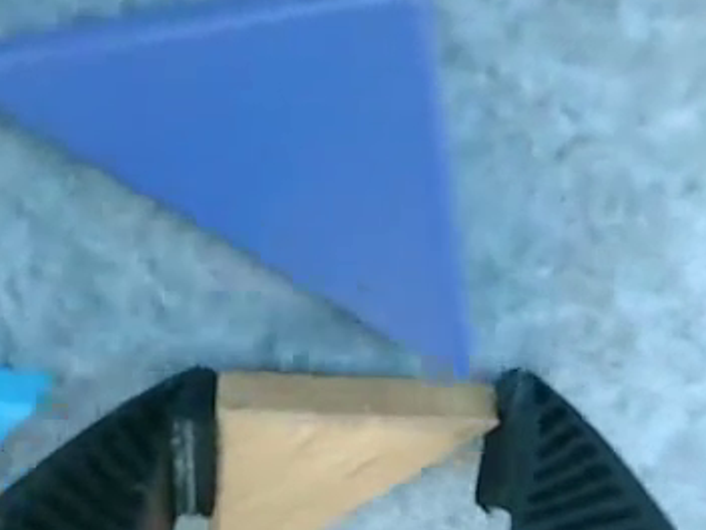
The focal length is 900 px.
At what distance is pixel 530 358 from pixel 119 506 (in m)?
0.053

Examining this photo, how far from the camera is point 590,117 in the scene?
0.316 feet

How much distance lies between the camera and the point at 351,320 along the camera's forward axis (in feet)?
0.367

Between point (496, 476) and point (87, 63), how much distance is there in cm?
6.7

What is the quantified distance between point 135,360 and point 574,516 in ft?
0.186

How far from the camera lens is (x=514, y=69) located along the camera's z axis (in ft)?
0.306

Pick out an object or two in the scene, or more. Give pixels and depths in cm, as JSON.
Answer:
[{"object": "tan triangle", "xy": [311, 486], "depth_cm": 11.6}, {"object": "dark blue triangle", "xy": [261, 137], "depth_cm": 8.7}]

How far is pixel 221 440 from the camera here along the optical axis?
110 mm

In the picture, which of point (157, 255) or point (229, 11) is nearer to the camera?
point (229, 11)

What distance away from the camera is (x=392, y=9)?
8.0cm

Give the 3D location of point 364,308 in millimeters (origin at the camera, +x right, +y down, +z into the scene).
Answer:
(1, 5, 99)

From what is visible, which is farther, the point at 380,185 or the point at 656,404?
the point at 656,404

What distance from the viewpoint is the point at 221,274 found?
109 mm

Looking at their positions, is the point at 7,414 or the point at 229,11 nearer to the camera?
the point at 229,11

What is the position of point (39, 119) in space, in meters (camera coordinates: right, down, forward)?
(-0.031, -0.014, 0.086)

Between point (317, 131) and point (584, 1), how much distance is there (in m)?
0.029

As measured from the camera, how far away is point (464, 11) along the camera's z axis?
3.52 inches

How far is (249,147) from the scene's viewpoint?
0.088 metres
